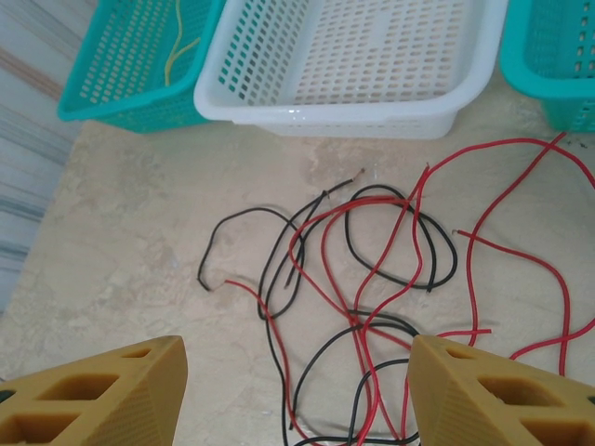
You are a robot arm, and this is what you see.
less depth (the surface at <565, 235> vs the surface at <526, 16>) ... surface at <526, 16>
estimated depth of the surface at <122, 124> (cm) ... 50
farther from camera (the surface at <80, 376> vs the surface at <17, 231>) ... surface at <17, 231>
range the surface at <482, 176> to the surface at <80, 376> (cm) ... 33
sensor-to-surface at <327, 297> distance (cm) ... 34
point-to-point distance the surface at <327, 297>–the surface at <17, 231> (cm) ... 61
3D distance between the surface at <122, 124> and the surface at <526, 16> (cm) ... 47
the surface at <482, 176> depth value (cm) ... 32
